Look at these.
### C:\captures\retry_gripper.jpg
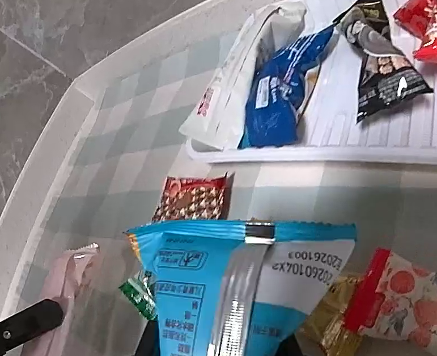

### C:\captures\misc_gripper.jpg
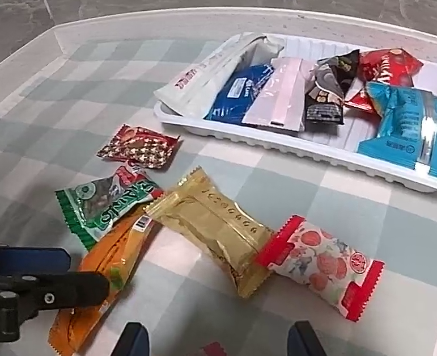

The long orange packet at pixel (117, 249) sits 21.4 cm from the camera.
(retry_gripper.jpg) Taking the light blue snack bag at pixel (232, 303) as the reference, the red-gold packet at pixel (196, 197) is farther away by 17.3 cm.
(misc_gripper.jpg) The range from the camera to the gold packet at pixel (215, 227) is 21.7 cm.
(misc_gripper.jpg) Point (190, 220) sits 22.3 cm from the camera.
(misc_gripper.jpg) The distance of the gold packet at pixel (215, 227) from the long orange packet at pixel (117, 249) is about 6.5 cm.
